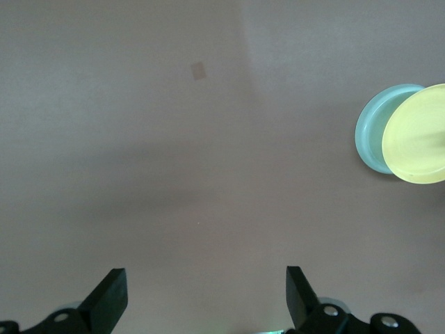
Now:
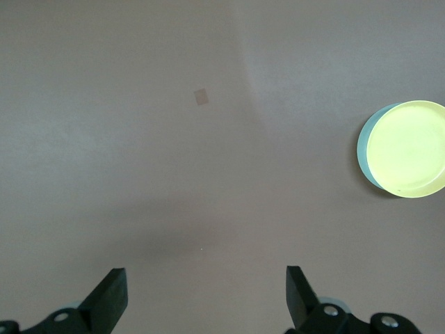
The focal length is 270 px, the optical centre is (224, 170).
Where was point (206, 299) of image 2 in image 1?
[202, 269]
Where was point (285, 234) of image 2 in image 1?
[280, 211]
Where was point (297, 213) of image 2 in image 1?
[293, 192]
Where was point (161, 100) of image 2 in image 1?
[156, 74]
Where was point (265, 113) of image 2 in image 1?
[264, 90]
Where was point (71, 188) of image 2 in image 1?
[66, 165]
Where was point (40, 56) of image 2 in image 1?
[19, 21]
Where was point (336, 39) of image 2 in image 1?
[344, 9]
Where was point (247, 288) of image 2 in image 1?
[241, 259]
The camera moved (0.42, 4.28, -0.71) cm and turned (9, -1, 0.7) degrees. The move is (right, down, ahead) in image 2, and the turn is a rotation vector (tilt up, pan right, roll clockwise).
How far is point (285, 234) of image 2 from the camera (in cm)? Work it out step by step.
Same point in image 1: (280, 211)
Lens distortion: small
With the camera's turn undone = (280, 211) rotated by (-9, 1, -0.7) degrees = (288, 255)
Parallax in y = 255 - 234 = 21 px
Pixels from centre = 255 - 170 = 85 px
Depth = (focal length × move down - pixels from centre × move ahead) / parallax = (270 × 4.28 - 85 × (-0.71)) / 21 = (1155.6 - (-60.35)) / 21 = 1215.95 / 21 = 57.9 cm
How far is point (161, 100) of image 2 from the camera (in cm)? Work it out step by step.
Same point in image 1: (156, 74)
Lens distortion: small
With the camera's turn undone = (156, 74) rotated by (-9, 1, -0.7) degrees = (163, 121)
Parallax in y = 121 - 100 = 21 px
Pixels from centre = 121 - 170 = -49 px
Depth = (focal length × move down - pixels from centre × move ahead) / parallax = (270 × 4.28 - (-49) × (-0.71)) / 21 = (1155.6 - 34.79) / 21 = 1120.81 / 21 = 53.4 cm
